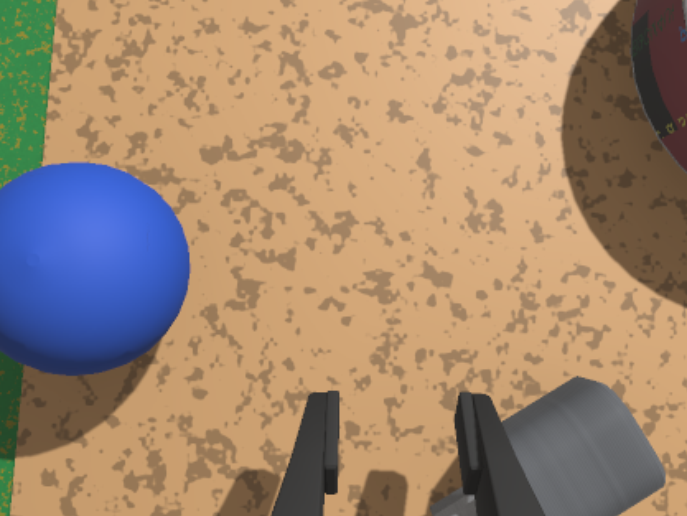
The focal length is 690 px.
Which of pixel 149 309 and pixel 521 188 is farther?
pixel 521 188

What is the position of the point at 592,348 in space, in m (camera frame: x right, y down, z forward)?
(0.058, 0.021, 0.160)

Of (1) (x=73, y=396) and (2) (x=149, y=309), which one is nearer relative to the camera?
(2) (x=149, y=309)

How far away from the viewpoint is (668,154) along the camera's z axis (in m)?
0.163

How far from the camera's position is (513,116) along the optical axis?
6.47 inches

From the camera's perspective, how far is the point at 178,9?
6.59 inches

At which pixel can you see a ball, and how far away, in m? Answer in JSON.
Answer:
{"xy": [74, 269], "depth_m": 0.120}

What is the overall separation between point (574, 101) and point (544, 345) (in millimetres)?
59

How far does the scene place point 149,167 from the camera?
164 mm

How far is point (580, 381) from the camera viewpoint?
14.6 centimetres

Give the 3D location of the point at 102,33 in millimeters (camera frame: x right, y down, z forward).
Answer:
(-58, -54, 167)

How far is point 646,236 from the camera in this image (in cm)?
16.2

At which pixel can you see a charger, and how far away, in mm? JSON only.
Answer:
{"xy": [574, 460], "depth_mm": 132}

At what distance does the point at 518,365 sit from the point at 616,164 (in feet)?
0.177

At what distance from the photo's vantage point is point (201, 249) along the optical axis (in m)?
0.163

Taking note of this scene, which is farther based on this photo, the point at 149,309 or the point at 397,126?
the point at 397,126

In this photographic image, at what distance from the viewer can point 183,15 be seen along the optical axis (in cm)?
16.7

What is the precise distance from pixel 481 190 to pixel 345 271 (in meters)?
0.038

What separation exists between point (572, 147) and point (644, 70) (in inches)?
0.91
